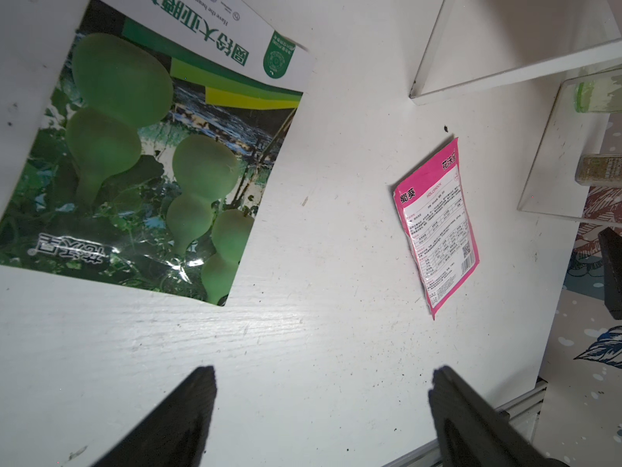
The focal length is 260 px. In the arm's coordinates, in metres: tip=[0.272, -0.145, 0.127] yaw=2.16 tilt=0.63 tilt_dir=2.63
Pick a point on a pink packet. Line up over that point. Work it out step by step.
Pink packet: pixel (430, 205)
Where the gripper would land: (238, 276)
Gap right in the image ≈ 0.209 m
Gap up in the image ≈ 0.034 m
Image right, in the arm's axes = (cos(yaw), sin(yaw)) = (cos(2.16), sin(2.16)) = (-0.556, 0.831)
Image up, in the arm's axes = (-sin(yaw), cos(yaw)) = (-0.831, -0.556)
Move = gap right · image right + gap up · image up = 0.209 · (-0.556, 0.831) + 0.034 · (-0.831, -0.556) = (-0.144, 0.155) m
Target = tip + move = (0.272, -0.145) + (-0.144, 0.155) = (0.128, 0.010) m
Length of the move = √((-0.144)² + 0.155²) = 0.212 m
Lined up already (within 0.02 m)? 0.212 ≥ 0.02, so no
